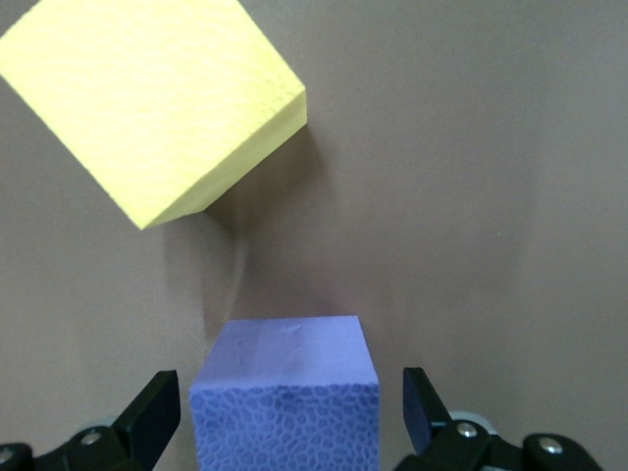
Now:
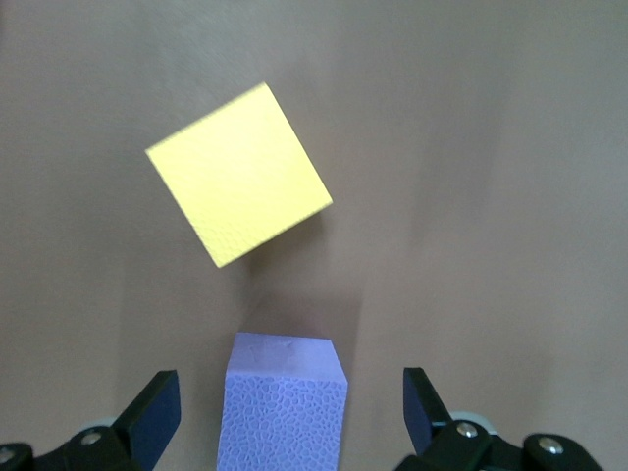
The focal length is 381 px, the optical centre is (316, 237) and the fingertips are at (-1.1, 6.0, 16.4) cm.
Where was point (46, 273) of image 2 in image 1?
out of view
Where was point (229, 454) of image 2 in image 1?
out of view
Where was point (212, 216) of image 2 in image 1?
[116, 148]
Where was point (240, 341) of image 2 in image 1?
[228, 334]
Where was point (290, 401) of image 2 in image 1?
[294, 420]
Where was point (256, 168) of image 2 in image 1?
[170, 55]
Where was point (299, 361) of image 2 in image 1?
[307, 355]
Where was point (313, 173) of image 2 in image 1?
[265, 45]
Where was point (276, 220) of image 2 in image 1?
[216, 137]
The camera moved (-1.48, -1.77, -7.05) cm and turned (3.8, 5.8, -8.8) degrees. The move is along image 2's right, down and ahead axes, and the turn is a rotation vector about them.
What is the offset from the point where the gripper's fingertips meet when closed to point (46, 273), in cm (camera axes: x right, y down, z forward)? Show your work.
Match in image 1: out of view, so can't triangulate
Depth ≈ 22.2 cm
Right of the camera ≈ -15.9 cm
Down from the camera ≈ 2.1 cm
From the fingertips = (right, down, depth) − fingertips = (-15.9, 2.1, 22.2) − (-1.1, 6.0, 16.4) = (-14.8, -3.9, 5.8) cm
Between the fingers? no
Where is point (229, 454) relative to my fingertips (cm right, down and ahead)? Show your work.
Match in image 1: out of view, so can't triangulate
Depth ≈ 17.7 cm
Right of the camera = (x − centre x) × depth / focal length = (229 − 316) × 17.7 / 381 = -4.0 cm
Down from the camera = (y − centre y) × depth / focal length = (454 − 237) × 17.7 / 381 = 10.1 cm
From the fingertips = (right, down, depth) − fingertips = (-4.0, 10.1, 17.7) − (-1.1, 6.0, 16.4) = (-2.9, 4.1, 1.3) cm
Between the fingers? no
